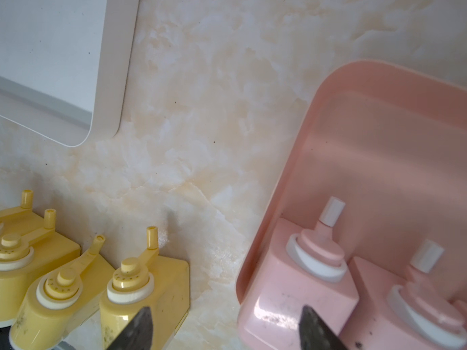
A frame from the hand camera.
gap fingertips the pink tray seen at <417, 158> - 17.0 centimetres
